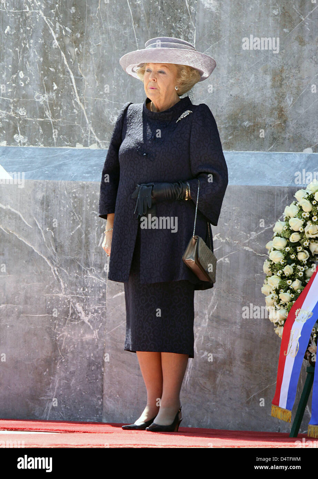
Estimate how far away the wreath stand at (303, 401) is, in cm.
735.5
